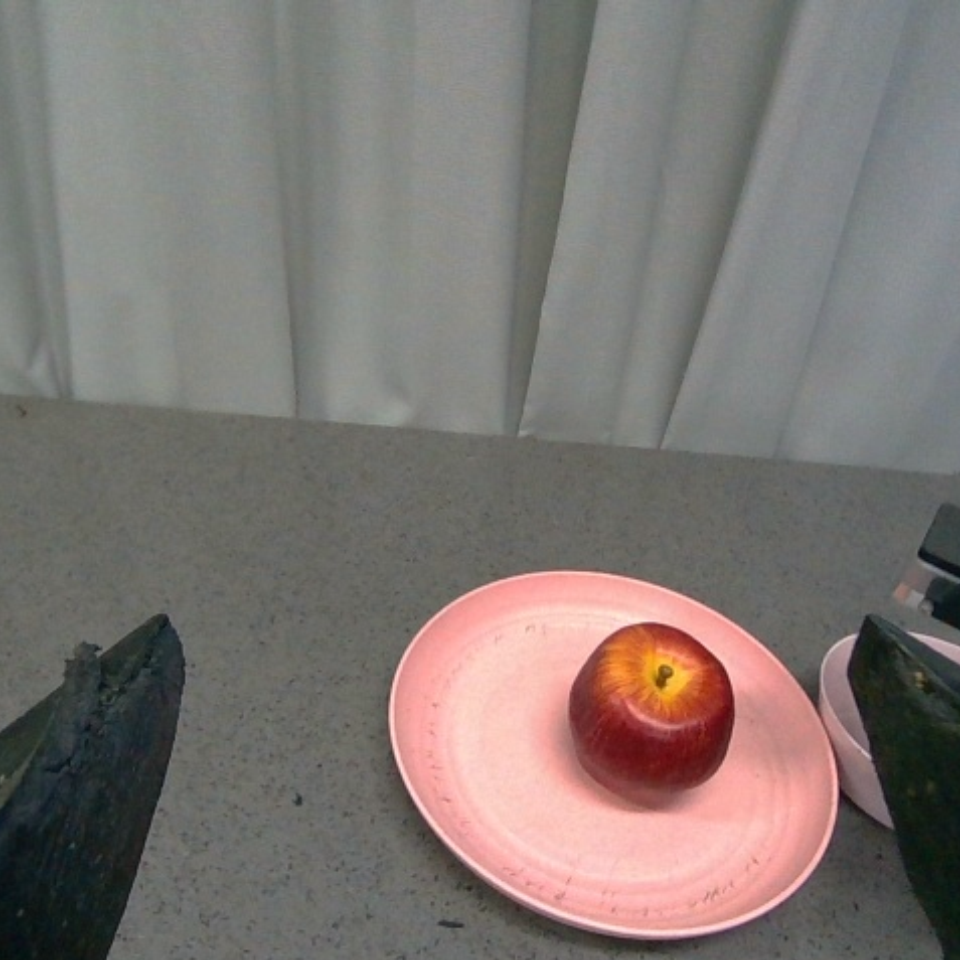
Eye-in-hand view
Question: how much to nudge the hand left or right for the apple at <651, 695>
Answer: right 9.1cm

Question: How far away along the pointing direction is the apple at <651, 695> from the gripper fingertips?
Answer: about 19.5cm

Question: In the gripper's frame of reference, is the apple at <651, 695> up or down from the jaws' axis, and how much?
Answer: down 19.8cm

